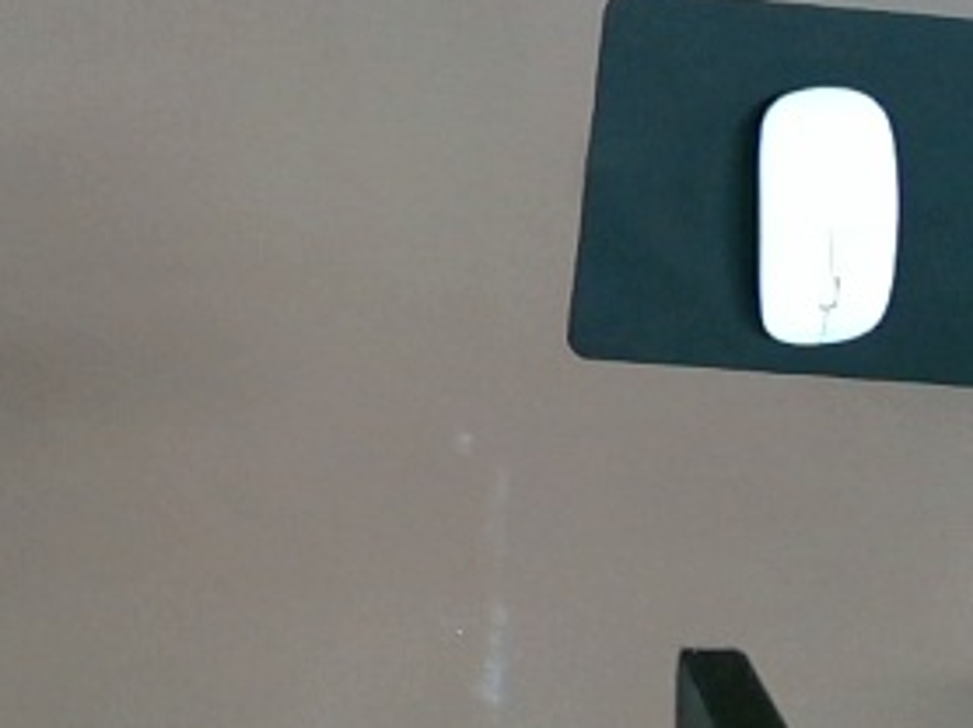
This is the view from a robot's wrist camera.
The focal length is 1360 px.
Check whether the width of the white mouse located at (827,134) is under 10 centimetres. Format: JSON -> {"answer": true}
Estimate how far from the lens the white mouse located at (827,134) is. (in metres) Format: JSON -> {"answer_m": 0.565}
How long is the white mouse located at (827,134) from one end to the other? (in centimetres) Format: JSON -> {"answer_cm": 10.8}
